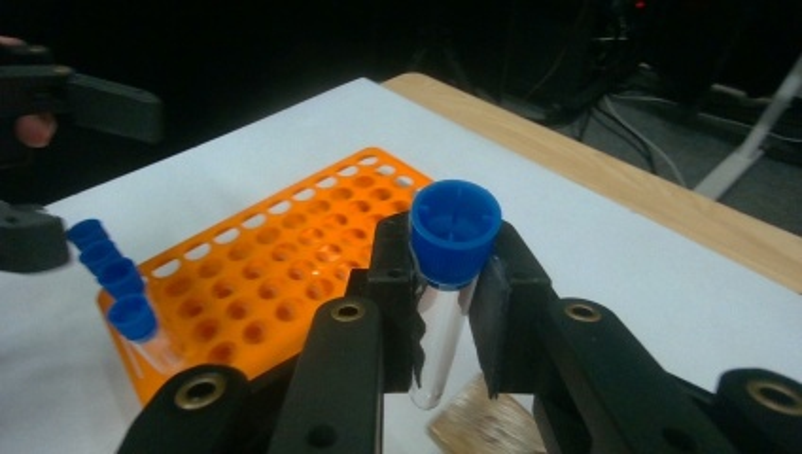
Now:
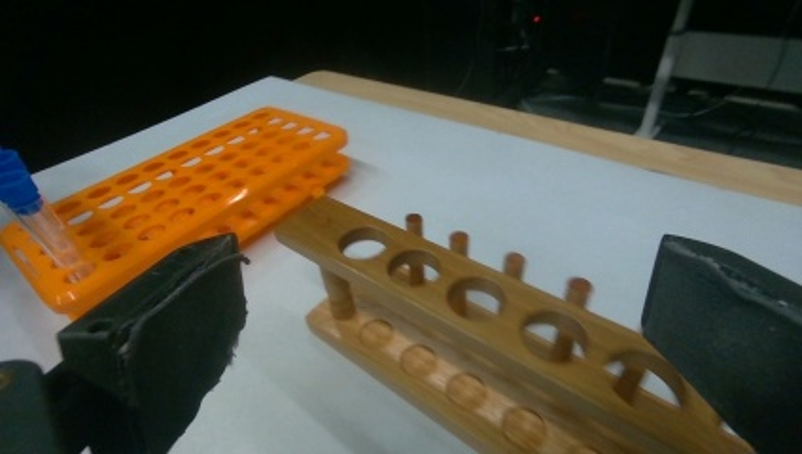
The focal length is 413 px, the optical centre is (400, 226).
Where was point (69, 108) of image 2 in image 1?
[148, 68]
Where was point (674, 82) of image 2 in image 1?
[793, 102]
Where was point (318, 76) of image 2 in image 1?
[412, 80]
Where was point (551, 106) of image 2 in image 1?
[637, 108]
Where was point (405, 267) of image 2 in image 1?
out of view
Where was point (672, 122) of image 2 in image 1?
[779, 145]
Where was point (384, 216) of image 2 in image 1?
hidden
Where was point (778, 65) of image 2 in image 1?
out of view
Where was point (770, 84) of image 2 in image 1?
out of view
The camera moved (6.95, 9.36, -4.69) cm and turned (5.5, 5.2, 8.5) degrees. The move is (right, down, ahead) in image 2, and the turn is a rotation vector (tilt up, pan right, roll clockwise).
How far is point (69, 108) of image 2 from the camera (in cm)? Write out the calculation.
Match in image 1: (148, 68)
Lens distortion: small
With the camera's turn undone = (148, 68) rotated by (-5.5, -5.2, -8.5) degrees = (83, 146)
Shift in y = 146 - 108 = 38 px
Pixels from centre = 146 - 226 = -80 px
Depth = (focal length * move down - pixels from centre * move ahead) / shift = (413 * 9.36 - (-80) * (-4.69)) / 38 = (3865.68 - 375.2) / 38 = 3490.48 / 38 = 91.9 cm
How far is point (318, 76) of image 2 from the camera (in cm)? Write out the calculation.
Match in image 1: (412, 80)
Lens distortion: small
With the camera's turn undone = (412, 80) rotated by (-5.5, -5.2, -8.5) degrees = (356, 125)
Shift in y = 125 - 76 = 49 px
Pixels from centre = 125 - 226 = -101 px
Depth = (focal length * move down - pixels from centre * move ahead) / shift = (413 * 9.36 - (-101) * (-4.69)) / 49 = (3865.68 - 473.69) / 49 = 3391.99 / 49 = 69.2 cm
